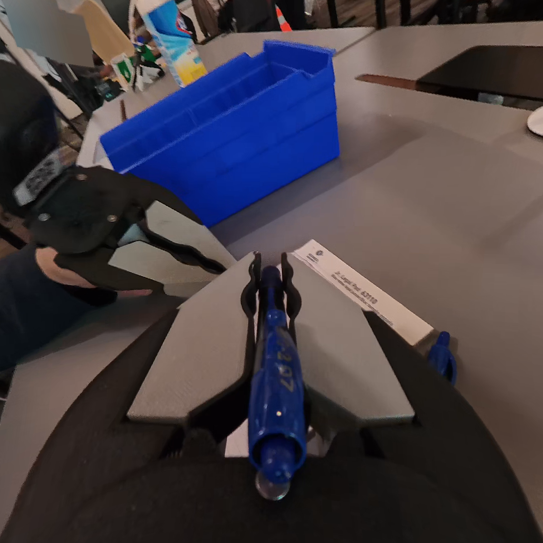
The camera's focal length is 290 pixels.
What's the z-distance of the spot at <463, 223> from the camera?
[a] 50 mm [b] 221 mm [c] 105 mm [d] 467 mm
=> b
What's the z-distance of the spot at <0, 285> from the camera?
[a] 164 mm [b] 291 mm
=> b
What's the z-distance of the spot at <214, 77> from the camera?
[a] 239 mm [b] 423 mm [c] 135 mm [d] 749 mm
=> b
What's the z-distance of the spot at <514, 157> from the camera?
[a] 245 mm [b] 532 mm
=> a
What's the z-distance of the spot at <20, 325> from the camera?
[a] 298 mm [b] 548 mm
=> a
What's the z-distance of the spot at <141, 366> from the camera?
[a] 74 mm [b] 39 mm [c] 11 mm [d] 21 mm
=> a
